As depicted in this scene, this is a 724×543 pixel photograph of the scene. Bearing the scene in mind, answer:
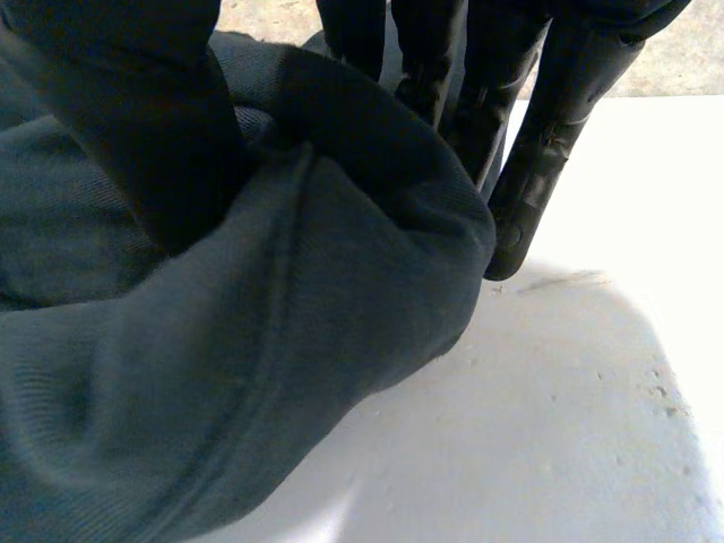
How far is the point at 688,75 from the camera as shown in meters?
0.512

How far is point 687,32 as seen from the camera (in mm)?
496

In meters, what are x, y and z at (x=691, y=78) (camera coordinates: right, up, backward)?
(0.387, 0.220, -0.512)

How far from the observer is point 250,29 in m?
0.688

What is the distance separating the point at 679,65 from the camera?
510mm

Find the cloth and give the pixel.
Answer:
[226,339]

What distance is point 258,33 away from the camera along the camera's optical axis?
684 millimetres

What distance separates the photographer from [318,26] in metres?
0.645

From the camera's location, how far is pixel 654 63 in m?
0.518

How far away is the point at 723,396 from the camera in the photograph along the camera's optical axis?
273 mm

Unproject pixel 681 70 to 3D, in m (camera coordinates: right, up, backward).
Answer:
(0.375, 0.229, -0.512)
